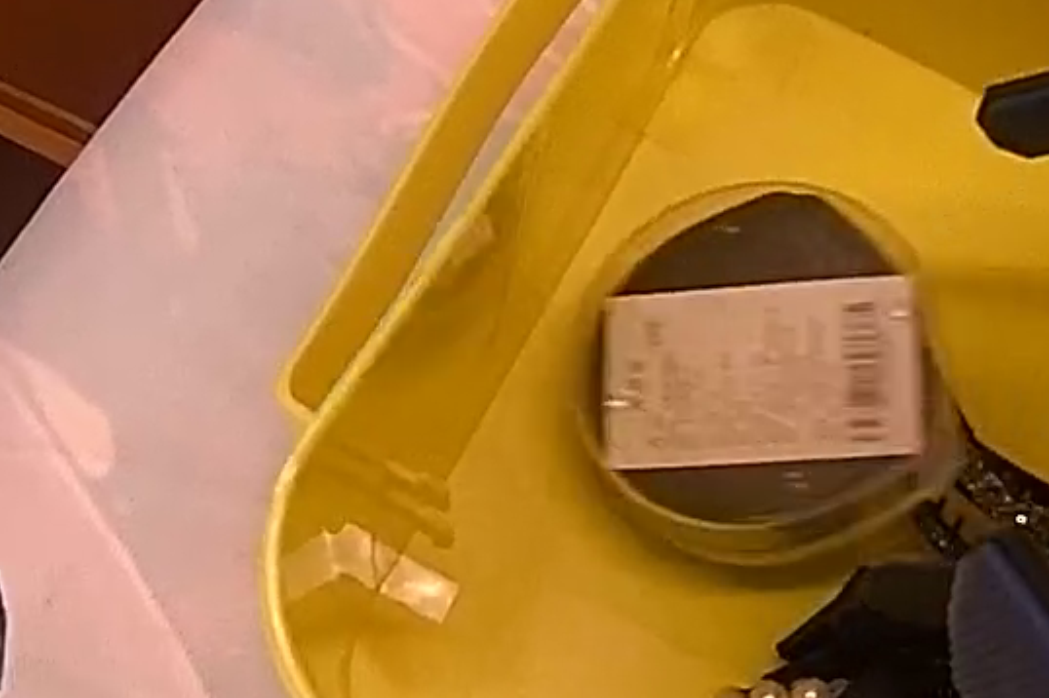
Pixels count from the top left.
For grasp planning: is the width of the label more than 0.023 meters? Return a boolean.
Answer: true
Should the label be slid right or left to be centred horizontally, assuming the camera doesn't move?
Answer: left
